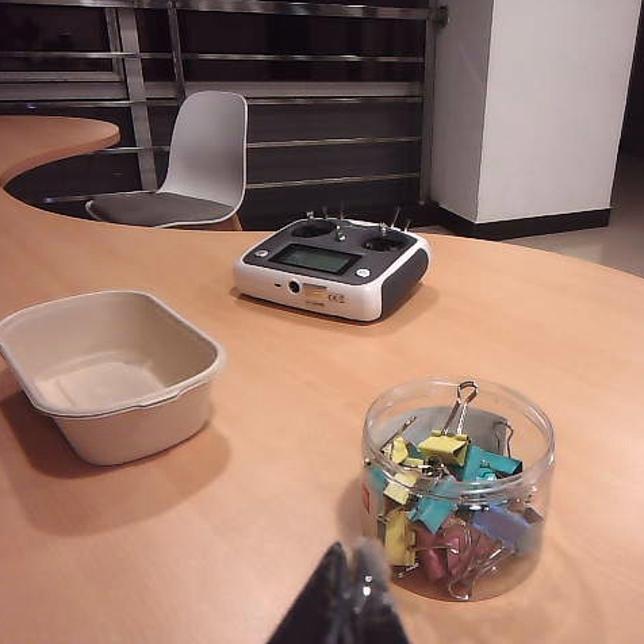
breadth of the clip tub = 9.1 centimeters
